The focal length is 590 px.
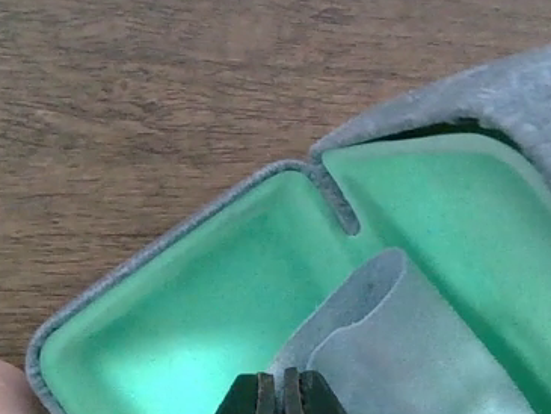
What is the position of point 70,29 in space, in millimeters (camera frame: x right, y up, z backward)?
(-44, 38, -125)

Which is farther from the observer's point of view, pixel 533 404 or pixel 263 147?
pixel 263 147

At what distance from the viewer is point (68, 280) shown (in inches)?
4.96

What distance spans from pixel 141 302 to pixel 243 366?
2.5cm

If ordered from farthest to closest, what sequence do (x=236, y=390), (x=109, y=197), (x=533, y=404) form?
(x=109, y=197), (x=533, y=404), (x=236, y=390)

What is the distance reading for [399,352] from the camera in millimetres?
101

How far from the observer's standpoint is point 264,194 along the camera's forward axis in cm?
12.7

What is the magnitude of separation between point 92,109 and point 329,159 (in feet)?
0.17

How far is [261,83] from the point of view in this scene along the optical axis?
0.14 metres

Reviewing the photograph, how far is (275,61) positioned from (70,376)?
7.9cm

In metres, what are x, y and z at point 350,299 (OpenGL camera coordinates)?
(0.013, -0.016, -0.101)

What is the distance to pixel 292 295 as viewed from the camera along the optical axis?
126 mm

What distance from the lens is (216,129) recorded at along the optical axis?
5.22 inches

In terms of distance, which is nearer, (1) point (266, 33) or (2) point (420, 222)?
(2) point (420, 222)

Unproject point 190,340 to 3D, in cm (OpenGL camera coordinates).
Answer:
(-1.7, -2.8, -12.3)

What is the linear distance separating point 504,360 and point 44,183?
0.10m

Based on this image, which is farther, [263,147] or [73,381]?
[263,147]

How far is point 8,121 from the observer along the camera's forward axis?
123 mm

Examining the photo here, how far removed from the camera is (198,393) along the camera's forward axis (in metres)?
0.12

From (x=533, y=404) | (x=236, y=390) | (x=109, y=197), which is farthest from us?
(x=109, y=197)

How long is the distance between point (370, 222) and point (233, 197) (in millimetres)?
31

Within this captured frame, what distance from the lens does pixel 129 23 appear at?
0.419ft

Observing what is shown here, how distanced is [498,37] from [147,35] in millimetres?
87
